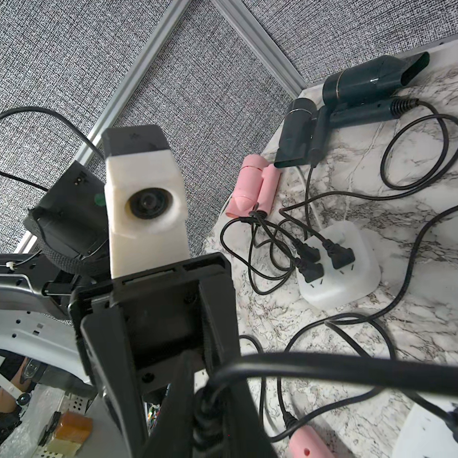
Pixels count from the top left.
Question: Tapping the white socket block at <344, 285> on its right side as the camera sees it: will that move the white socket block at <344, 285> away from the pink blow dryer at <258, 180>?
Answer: no

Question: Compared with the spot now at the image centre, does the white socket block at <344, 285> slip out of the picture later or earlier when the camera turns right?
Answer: later

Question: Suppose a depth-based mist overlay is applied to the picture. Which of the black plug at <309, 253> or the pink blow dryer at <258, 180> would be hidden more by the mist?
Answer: the pink blow dryer

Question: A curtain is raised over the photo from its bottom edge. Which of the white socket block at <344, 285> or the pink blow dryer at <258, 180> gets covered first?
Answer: the white socket block

